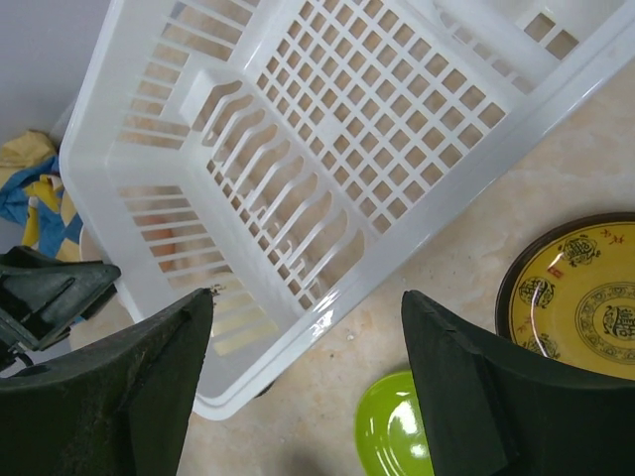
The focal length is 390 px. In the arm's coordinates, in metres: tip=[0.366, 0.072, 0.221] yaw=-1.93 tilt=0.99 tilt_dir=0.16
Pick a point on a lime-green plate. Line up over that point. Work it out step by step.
Lime-green plate: at (391, 440)
Spot straight below the gripper: (377, 276)
Gap right in the picture ≈ -0.057 m, after correcting for the viewing angle (in raw pixels, the point is right of the landing spot)
Gap up in the picture ≈ -0.177 m
Picture right, in the arm's axes = (cos(yaw), sin(yaw)) = (cos(-1.93), sin(-1.93)) = (-0.352, -0.936)
Picture up, in the arm's axes = (-sin(yaw), cos(yaw)) = (0.936, -0.352)
Move = gap right × picture right + gap up × picture up = -0.057 × (-0.352, -0.936) + (-0.177) × (0.936, -0.352) = (-0.146, 0.116) m
Goal = tip + move = (0.366, 0.072) + (-0.146, 0.116) = (0.220, 0.188) m
Length of the move = √((-0.146)² + 0.116²) = 0.186 m
Lined up already (within 0.02 m)? 0.186 ≥ 0.02, so no
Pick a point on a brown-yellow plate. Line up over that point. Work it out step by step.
Brown-yellow plate: at (566, 306)
Spot straight below the gripper: (377, 276)
Gap right in the picture ≈ 0.074 m
Gap up in the picture ≈ -0.032 m
Picture right, in the arm's axes = (cos(yaw), sin(yaw)) = (cos(-1.93), sin(-1.93)) = (-0.352, -0.936)
Picture up, in the arm's axes = (-sin(yaw), cos(yaw)) = (0.936, -0.352)
Move = gap right × picture right + gap up × picture up = 0.074 × (-0.352, -0.936) + (-0.032) × (0.936, -0.352) = (-0.056, -0.058) m
Goal = tip + move = (0.366, 0.072) + (-0.056, -0.058) = (0.310, 0.014) m
Length of the move = √((-0.056)² + (-0.058)²) = 0.081 m
Lined up already (within 0.02 m)? 0.081 ≥ 0.02, so no
